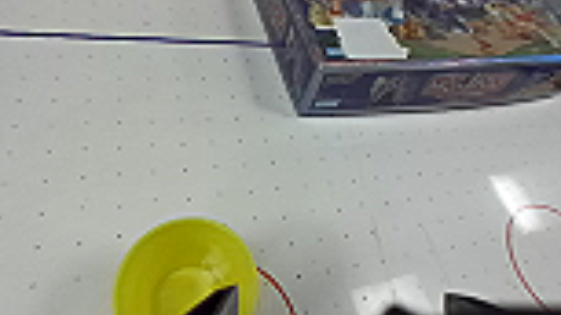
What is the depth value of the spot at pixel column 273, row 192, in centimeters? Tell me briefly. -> Somewhere near 29.1 centimetres.
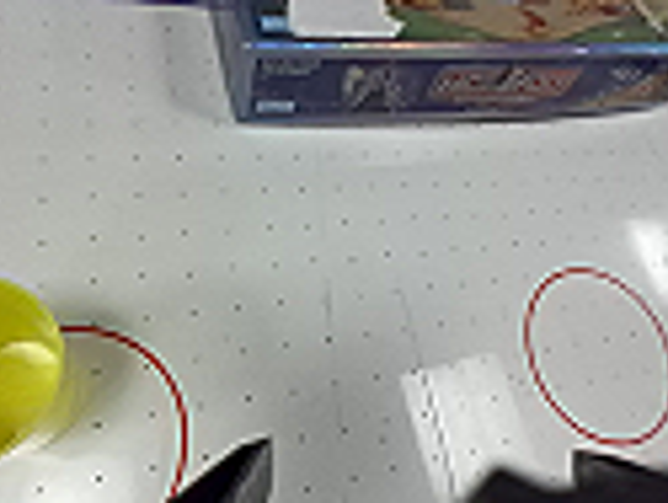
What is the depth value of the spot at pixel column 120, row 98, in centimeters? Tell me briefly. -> Somewhere near 31.5 centimetres.
